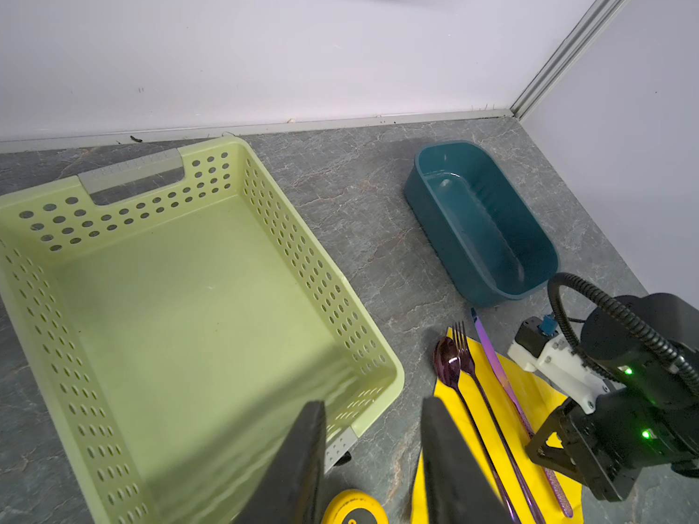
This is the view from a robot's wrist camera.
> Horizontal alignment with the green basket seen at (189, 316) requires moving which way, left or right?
left
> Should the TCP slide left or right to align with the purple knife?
right
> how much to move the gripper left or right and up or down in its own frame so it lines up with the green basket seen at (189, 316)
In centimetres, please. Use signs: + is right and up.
(-17.6, -11.8)
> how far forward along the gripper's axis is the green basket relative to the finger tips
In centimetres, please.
19.1
